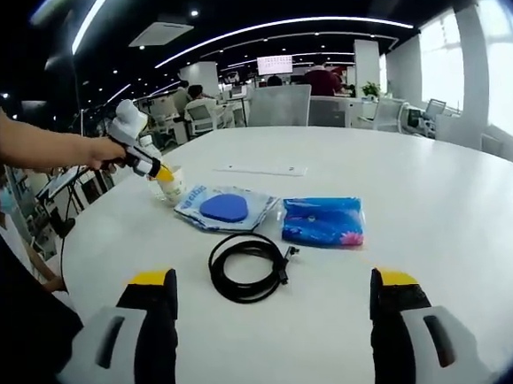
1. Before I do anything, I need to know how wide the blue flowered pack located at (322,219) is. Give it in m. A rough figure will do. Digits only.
0.08
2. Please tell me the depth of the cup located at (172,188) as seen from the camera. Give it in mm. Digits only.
423
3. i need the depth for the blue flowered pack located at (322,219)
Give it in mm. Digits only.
296
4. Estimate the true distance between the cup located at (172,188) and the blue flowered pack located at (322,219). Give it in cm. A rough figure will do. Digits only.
35
